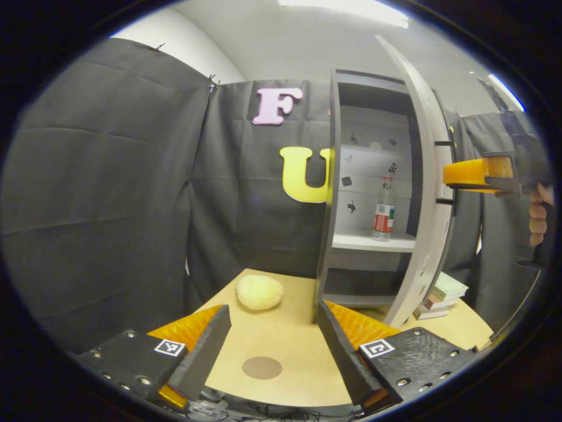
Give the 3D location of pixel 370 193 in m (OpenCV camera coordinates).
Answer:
(0.410, -0.091, 0.787)

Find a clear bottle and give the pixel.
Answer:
(384, 208)

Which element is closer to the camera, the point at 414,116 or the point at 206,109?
the point at 414,116

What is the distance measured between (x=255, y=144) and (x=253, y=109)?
0.32m

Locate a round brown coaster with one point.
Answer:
(261, 367)

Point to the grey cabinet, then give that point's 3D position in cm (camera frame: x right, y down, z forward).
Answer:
(335, 176), at (15.8, -11.4, 51.5)

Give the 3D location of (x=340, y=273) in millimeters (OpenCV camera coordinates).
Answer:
(264, 310, 754)

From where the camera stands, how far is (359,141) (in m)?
0.77

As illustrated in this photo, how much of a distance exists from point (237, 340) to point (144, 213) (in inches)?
32.31

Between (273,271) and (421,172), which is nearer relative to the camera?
(421,172)

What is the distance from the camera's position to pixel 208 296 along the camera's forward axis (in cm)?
115.1

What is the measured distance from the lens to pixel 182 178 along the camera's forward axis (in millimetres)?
1049

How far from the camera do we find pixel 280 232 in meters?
1.04

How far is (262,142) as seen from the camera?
1.06 m

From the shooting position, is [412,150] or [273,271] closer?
[412,150]

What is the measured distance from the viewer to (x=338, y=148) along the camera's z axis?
0.50m

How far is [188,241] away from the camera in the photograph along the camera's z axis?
1126 millimetres

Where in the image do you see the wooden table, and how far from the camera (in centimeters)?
(305,346), 45.8 centimeters

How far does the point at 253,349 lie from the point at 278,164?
100.6cm

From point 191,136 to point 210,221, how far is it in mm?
661

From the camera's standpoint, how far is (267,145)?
1.06 metres
